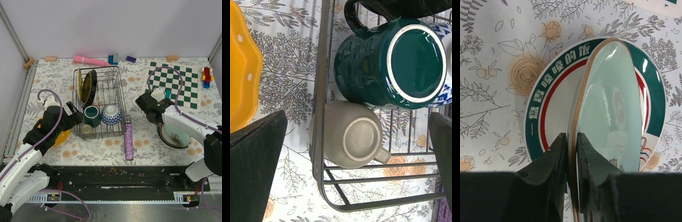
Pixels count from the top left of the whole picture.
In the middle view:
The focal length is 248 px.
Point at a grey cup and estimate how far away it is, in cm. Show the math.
Pixel: (352, 136)
Edge pixels: (353, 103), (353, 168)
Size in the image = 168 - 103 = 65 px
True size ≈ 5.9 cm
Distance from the camera = focal length · true size / size in the image = 248 · 5.9 / 65 = 22.5 cm
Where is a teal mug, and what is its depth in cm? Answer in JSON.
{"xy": [384, 64], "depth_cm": 20.2}
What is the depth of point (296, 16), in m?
0.279
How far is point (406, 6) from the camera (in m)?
0.219
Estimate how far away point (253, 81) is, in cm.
23.6
